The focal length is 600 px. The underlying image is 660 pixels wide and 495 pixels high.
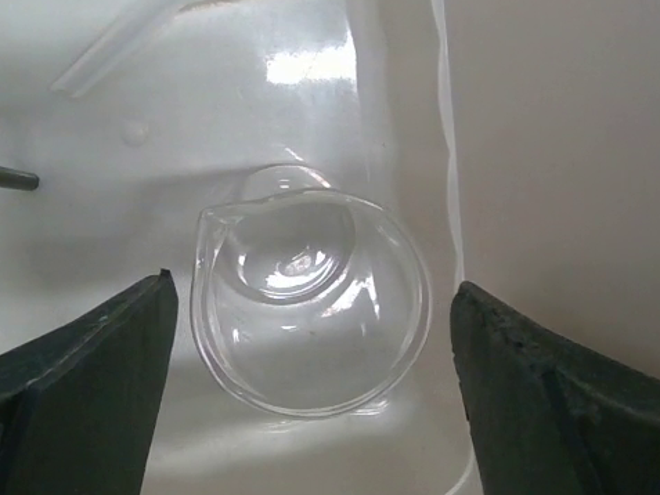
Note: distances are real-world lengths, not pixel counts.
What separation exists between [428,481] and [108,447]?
12.7 cm

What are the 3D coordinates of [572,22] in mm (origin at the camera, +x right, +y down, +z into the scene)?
(43, -40, 106)

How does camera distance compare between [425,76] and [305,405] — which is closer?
[425,76]

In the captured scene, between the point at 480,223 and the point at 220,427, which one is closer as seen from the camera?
the point at 480,223

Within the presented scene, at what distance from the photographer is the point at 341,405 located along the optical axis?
0.221 metres

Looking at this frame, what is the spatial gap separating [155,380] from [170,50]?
0.105 meters

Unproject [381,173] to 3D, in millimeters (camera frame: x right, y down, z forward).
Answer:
(17, -25, 204)

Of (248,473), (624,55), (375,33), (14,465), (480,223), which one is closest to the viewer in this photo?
(14,465)

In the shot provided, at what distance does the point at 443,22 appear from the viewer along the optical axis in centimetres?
15.6

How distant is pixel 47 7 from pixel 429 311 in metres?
0.153

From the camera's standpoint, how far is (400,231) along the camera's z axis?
0.671 ft

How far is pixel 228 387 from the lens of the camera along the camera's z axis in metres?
0.213

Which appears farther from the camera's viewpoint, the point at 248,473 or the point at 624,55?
the point at 248,473

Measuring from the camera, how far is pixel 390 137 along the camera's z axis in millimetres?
198

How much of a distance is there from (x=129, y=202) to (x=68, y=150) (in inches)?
0.98

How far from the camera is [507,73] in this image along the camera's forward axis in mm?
131

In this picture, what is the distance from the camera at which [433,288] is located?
0.636 ft

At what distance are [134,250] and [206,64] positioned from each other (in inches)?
2.58

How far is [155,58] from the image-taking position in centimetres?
18.4

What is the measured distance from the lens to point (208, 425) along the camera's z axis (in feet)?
0.712

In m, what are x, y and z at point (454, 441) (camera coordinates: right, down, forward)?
(0.041, 0.064, 0.200)

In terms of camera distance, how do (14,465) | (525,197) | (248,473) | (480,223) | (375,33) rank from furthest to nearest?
1. (248,473)
2. (375,33)
3. (480,223)
4. (525,197)
5. (14,465)

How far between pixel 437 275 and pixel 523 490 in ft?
0.308
